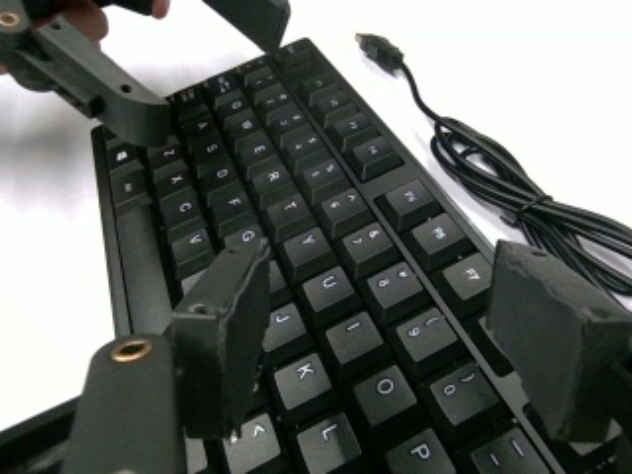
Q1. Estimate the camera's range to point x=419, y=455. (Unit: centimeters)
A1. 10.6 cm

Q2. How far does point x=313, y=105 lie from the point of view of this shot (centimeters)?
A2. 20.1 cm

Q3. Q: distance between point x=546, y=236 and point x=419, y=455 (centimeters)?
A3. 9.0 cm

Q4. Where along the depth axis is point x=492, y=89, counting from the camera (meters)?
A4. 0.215 m

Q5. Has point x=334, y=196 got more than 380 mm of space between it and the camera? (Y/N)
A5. N

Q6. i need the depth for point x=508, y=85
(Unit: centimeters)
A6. 21.4 cm

